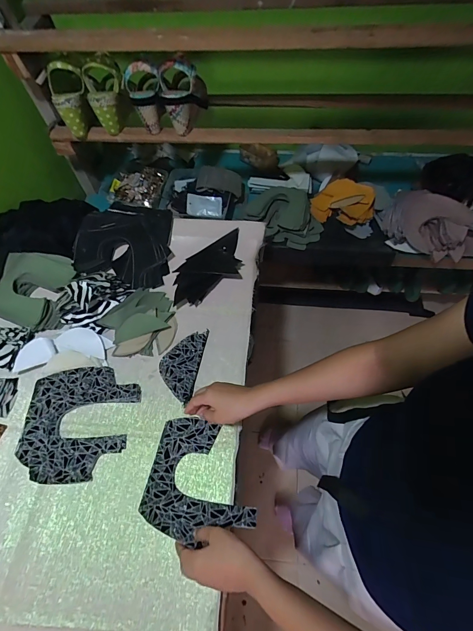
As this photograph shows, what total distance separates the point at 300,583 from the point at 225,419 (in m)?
0.904

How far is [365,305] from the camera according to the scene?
150.2 cm

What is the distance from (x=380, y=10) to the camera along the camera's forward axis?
632 mm

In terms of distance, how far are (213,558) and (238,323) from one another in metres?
0.392

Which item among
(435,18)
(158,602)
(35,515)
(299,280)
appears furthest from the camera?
(299,280)

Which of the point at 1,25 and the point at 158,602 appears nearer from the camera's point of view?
the point at 158,602

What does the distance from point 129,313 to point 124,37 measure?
525 mm

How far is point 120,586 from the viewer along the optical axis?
1.566 ft

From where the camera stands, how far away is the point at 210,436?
1.857 feet

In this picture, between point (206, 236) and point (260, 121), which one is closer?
point (206, 236)

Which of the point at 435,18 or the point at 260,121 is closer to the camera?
the point at 435,18

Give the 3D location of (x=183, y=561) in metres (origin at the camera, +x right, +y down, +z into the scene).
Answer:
(-0.073, 0.336, 0.441)

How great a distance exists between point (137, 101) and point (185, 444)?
2.400 ft

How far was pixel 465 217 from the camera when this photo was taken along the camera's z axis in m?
0.923

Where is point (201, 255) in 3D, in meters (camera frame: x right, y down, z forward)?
(-0.081, -0.137, 0.739)

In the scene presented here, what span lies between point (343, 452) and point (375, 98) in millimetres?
868

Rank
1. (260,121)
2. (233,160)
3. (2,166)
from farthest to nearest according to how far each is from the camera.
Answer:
(233,160) → (260,121) → (2,166)

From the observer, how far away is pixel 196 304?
689 mm

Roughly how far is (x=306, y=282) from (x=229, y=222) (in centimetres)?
61.2

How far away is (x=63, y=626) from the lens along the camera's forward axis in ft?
1.492

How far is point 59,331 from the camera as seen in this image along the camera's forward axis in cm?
66.7

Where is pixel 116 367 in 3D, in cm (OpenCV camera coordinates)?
(-23.5, 10.2, 62.9)

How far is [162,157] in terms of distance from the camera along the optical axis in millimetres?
1145
